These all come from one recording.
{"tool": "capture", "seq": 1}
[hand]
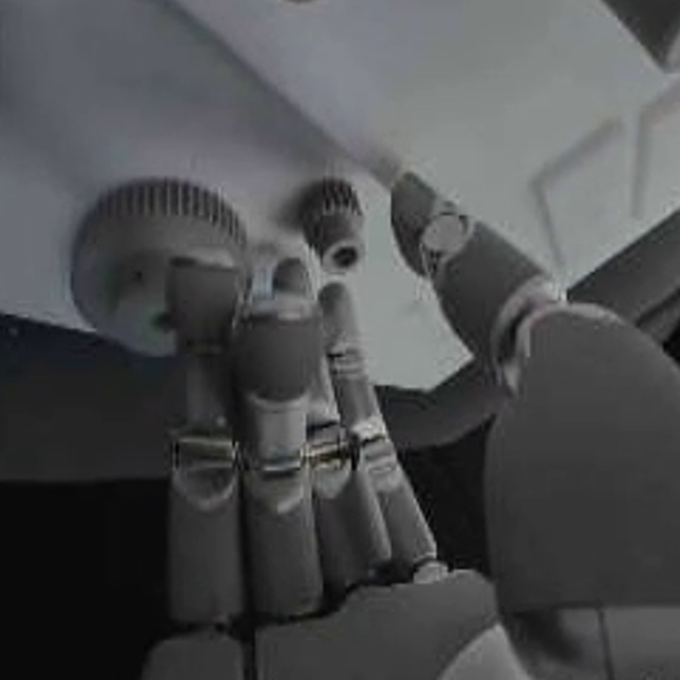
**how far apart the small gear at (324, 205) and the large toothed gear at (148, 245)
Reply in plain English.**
I'd say 5.6 centimetres.

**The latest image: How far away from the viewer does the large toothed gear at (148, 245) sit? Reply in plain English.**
Estimated at 10.3 centimetres.

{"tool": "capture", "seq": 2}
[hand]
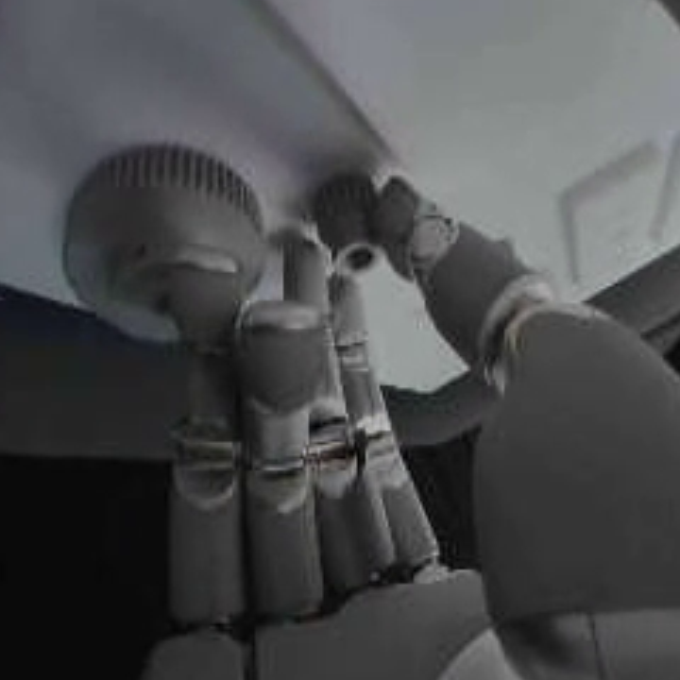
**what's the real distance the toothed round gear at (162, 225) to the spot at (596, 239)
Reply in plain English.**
Around 20.9 centimetres, point to point.

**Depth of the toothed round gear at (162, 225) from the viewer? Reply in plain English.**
Roughly 9.1 centimetres.

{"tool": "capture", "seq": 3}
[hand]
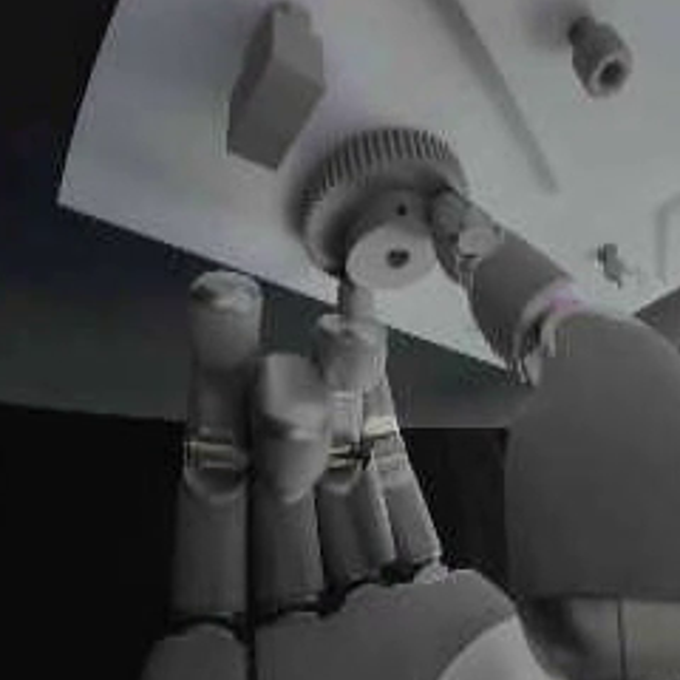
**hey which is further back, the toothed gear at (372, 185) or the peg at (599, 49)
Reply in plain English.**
The farther one is the toothed gear.

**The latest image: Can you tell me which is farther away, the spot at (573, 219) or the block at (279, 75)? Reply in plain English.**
The spot at (573, 219), by depth.

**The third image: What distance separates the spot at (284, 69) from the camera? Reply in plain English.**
The camera is 6.5 centimetres from the spot at (284, 69).

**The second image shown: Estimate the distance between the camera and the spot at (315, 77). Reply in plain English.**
I'd estimate 8.8 centimetres.

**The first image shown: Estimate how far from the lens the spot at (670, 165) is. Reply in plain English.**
About 17.0 centimetres.

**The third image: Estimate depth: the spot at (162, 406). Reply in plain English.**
The spot at (162, 406) sits about 25.8 centimetres away.

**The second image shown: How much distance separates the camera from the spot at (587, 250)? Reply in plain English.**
The depth is 19.2 centimetres.

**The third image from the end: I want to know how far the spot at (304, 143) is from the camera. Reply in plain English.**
11.3 centimetres, roughly.

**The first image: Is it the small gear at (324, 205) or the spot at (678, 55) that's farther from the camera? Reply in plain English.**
It would be the small gear at (324, 205).

